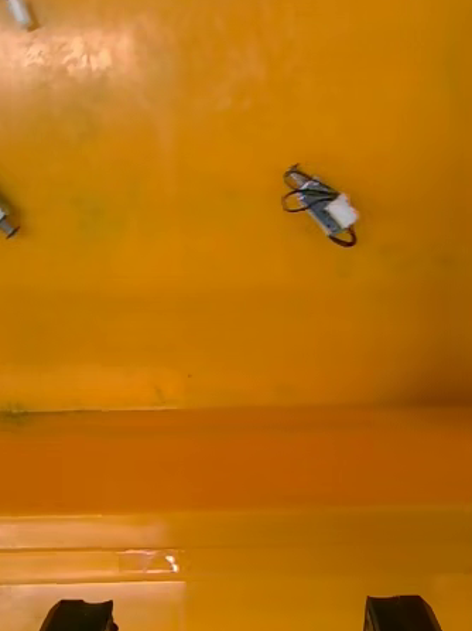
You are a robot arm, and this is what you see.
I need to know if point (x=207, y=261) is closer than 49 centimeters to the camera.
yes

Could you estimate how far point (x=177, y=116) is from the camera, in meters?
~0.204 meters

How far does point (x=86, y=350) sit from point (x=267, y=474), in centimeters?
~9.1 centimeters

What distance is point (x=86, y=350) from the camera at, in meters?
~0.232 meters

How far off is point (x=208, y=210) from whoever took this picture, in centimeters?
~21.4 centimeters

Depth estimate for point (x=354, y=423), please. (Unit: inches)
~9.1 inches

